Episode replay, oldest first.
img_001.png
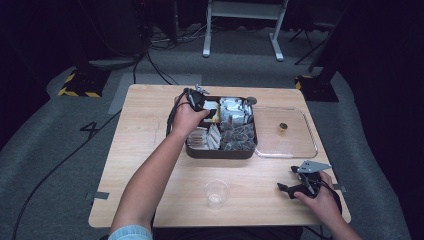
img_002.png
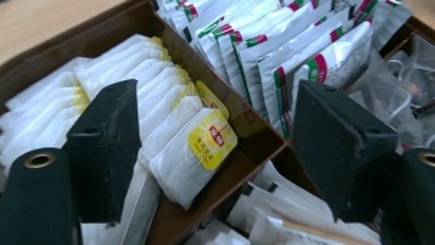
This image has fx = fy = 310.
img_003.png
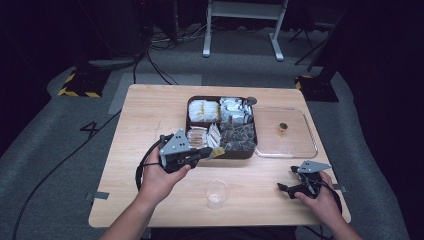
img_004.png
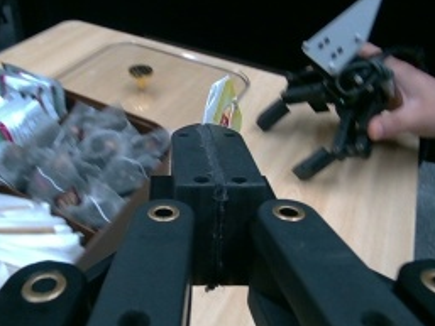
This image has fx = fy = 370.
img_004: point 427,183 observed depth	1.396 metres.
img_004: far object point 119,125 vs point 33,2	Point 33,2.
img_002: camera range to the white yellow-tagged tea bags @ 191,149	0.182 metres.
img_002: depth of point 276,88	0.189 metres.
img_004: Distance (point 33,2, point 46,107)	1.061 metres.
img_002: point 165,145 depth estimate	0.177 metres.
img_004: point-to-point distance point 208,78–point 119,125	0.240 metres.
